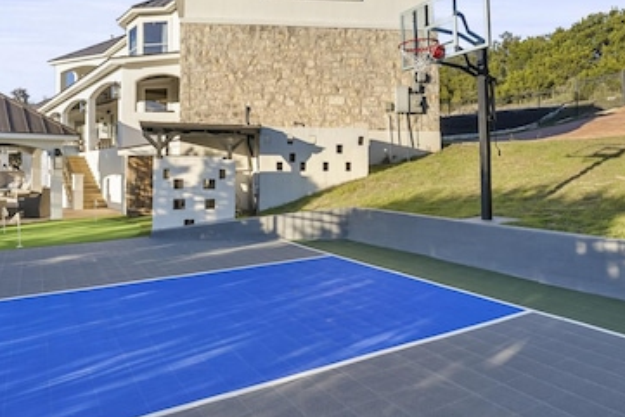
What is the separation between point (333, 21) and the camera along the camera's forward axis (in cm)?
1893

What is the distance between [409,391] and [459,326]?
2056 mm

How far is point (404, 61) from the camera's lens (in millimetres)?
15547

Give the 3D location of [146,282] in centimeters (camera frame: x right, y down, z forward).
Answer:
(-281, 122, 808)

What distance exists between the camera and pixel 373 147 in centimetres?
1929

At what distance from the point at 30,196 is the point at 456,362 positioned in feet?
60.8

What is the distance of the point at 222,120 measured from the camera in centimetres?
1810

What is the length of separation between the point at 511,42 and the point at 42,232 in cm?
5465

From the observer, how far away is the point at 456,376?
15.4ft

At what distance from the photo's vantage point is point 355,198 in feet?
53.0

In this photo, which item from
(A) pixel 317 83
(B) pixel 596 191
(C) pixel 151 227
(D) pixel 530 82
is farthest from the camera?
(D) pixel 530 82

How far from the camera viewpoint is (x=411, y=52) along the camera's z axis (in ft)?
47.5

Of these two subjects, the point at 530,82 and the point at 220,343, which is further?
the point at 530,82

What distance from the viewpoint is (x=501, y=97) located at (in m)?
36.0

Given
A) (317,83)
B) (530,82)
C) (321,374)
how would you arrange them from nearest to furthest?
(321,374) → (317,83) → (530,82)

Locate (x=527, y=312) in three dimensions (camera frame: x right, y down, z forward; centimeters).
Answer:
(269, 128, 675)

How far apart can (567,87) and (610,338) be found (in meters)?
26.9

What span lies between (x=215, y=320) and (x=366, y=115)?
14.6m

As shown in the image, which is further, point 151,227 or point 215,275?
point 151,227

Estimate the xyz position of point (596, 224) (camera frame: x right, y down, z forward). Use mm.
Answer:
(4946, 213, 9317)

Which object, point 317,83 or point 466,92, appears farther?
point 466,92

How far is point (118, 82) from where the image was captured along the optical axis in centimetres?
2056

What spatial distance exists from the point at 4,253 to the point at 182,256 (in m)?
4.10
